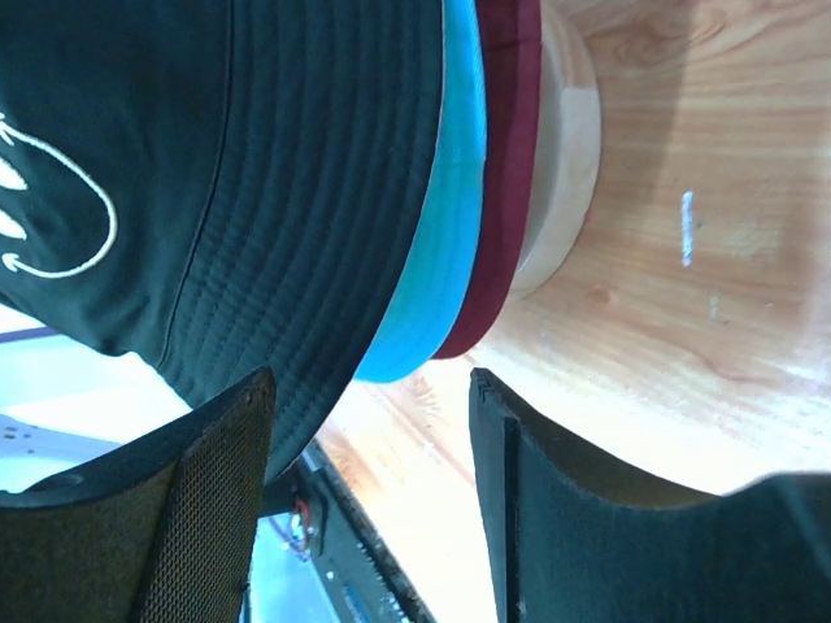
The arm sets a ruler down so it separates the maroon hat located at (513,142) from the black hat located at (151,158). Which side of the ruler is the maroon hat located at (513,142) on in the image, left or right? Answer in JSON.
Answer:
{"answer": "right"}
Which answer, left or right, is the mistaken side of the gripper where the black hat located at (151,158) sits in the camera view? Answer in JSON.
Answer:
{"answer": "right"}
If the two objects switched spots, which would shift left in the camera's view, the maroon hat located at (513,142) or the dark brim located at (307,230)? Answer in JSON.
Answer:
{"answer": "the maroon hat"}
